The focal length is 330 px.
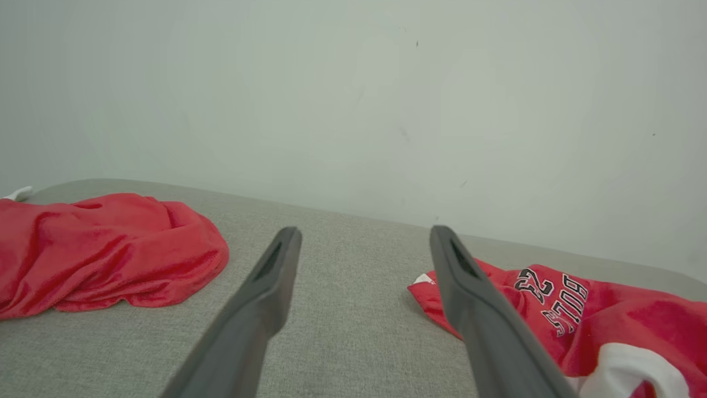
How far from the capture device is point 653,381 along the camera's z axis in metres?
0.176

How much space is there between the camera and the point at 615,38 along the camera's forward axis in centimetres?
58.5

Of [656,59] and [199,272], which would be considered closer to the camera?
[199,272]

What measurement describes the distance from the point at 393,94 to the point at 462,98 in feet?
0.439

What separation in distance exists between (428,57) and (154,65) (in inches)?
19.51

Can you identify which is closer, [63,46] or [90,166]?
[63,46]

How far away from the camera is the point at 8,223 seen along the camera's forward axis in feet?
0.728

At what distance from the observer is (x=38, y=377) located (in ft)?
0.586

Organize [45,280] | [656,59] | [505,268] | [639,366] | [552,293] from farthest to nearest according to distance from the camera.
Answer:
1. [656,59]
2. [505,268]
3. [552,293]
4. [45,280]
5. [639,366]

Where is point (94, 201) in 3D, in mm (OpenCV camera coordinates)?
(-244, 2, 303)

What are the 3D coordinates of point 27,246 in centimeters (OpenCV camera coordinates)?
(-22.1, 3.3, 21.4)

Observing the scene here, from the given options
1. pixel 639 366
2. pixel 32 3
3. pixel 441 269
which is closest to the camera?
pixel 441 269

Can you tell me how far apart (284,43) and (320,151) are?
0.685 feet

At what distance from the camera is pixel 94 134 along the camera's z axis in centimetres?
62.3

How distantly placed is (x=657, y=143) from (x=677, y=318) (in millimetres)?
679

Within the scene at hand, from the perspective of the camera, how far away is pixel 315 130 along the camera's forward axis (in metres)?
0.638

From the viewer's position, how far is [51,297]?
21.0cm

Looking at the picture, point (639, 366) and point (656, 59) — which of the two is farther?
point (656, 59)

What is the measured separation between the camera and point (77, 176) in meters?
0.658

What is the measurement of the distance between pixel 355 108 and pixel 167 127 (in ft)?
1.193

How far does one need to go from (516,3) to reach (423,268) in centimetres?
51.2

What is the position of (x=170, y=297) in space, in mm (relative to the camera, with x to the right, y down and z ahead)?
(-133, 72, 237)

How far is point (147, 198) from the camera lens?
310 mm
